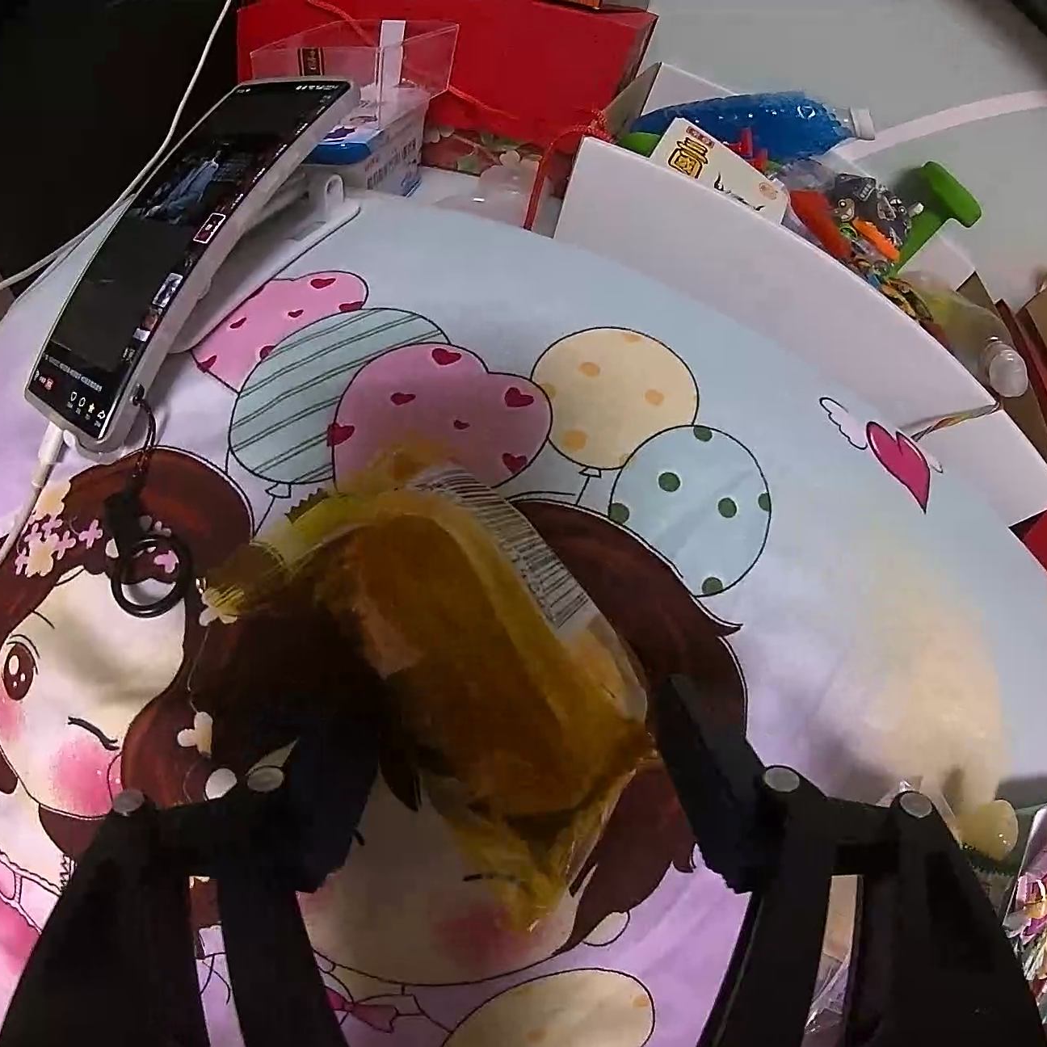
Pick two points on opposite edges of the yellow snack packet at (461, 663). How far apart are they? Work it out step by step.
Physical size ≈ 5.3 cm
Edges: (397, 726), (563, 565)
Size in the image = sqrt((563 - 397)^2 + (726 - 565)^2) = 231 px
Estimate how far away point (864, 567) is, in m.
0.163
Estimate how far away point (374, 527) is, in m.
0.101
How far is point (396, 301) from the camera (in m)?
0.159
